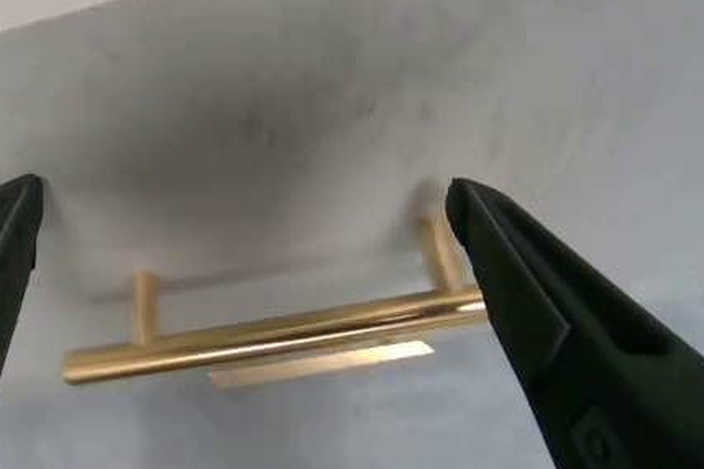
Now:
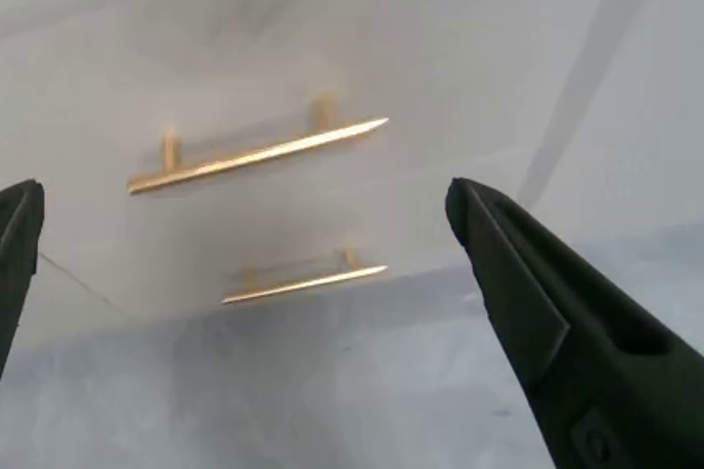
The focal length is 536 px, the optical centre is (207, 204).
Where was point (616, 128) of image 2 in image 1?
out of view
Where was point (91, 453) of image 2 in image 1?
out of view
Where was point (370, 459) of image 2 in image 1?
out of view
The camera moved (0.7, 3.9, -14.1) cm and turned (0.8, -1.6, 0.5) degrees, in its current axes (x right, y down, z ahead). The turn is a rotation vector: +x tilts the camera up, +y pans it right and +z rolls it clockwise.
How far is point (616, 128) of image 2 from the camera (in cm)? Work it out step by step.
In image 1: out of view, so can't triangulate
Estimated depth ≈ 39.5 cm
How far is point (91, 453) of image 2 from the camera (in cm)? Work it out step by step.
In image 1: out of view, so can't triangulate
Estimated depth ≈ 74.7 cm
